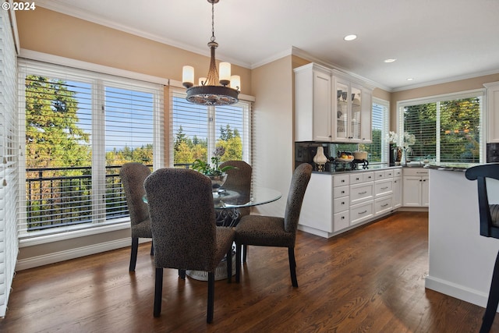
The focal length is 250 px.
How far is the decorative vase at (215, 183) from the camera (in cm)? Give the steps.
Endpoints: (204, 174), (226, 174)
Physical size ≈ 20.6 cm
Size in pixels = 226 − 204 = 22 px
Distance from the camera = focal length × physical size / size in pixels = 250 × 20.6 / 22 = 234.1 cm
